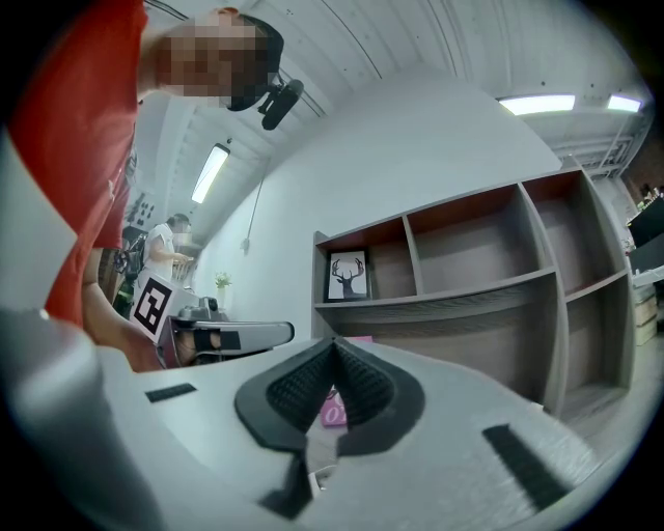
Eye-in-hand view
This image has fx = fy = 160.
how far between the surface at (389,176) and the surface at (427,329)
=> About 613 millimeters
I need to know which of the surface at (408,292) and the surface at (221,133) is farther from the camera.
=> The surface at (221,133)
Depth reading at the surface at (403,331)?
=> About 426 millimeters
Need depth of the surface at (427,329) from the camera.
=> About 386 millimeters
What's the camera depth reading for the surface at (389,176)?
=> About 621 millimeters
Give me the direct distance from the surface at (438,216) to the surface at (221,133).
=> About 2547 millimeters
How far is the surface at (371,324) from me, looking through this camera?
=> About 485 millimeters
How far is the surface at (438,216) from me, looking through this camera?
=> About 374 millimeters
